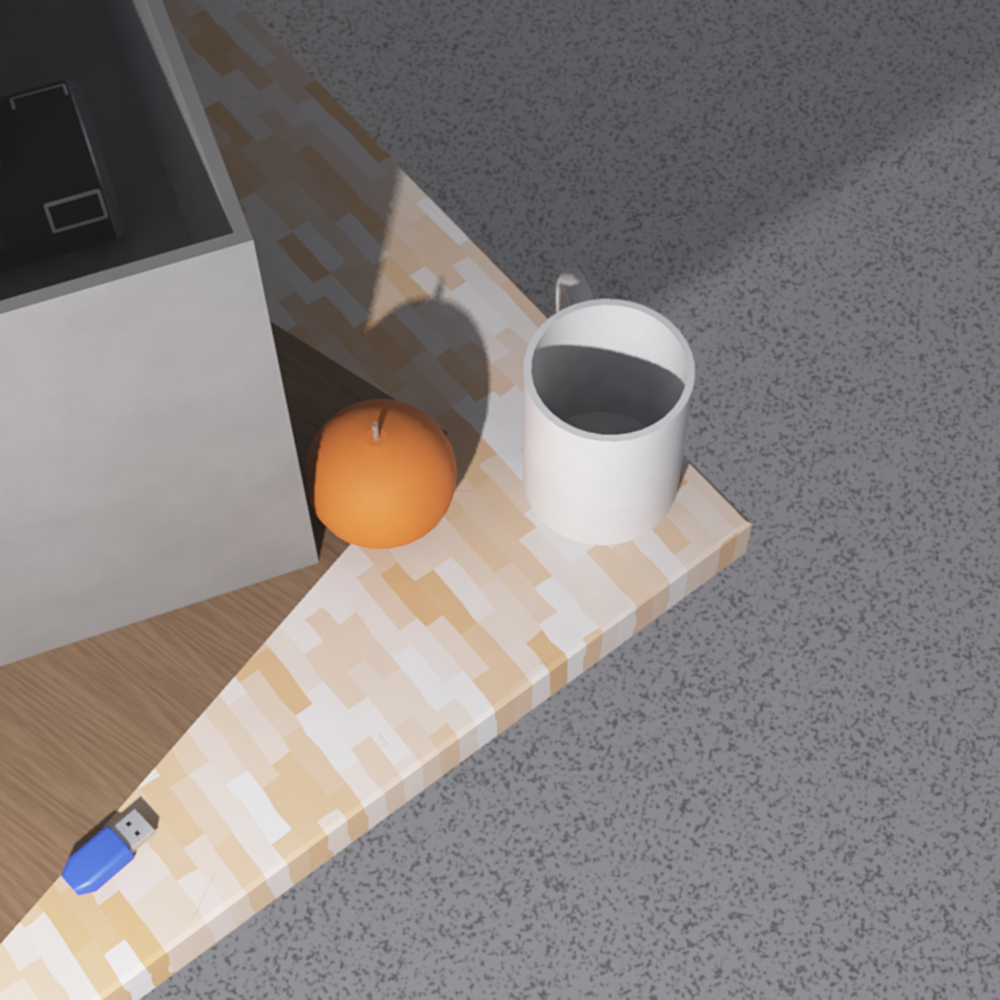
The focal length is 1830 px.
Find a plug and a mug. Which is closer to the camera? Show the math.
Plug: at (106, 854), depth ≈ 69.7 cm
Mug: at (604, 393), depth ≈ 78.9 cm
Comparison: 69.7 < 78.9
Closer to the camera: plug
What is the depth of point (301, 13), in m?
2.11
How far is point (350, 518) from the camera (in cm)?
73.4
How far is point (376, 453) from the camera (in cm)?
72.9
